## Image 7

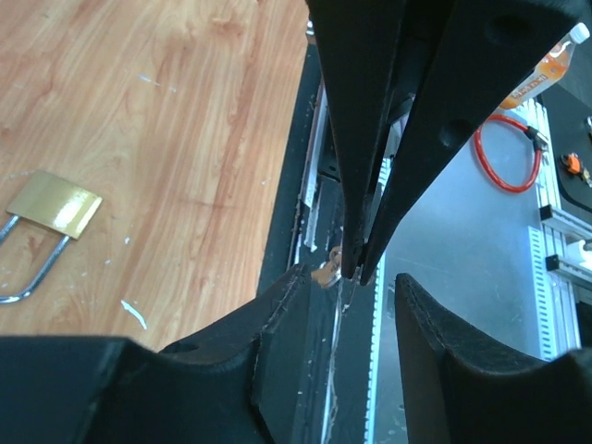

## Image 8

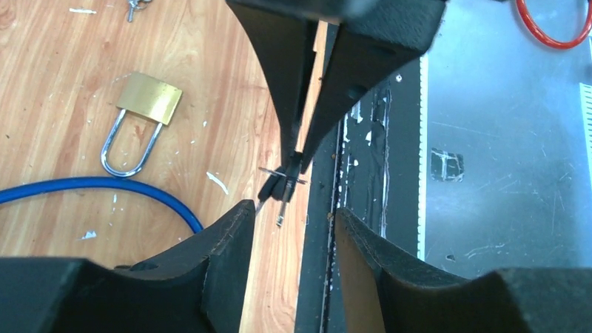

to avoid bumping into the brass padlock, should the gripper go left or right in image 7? right
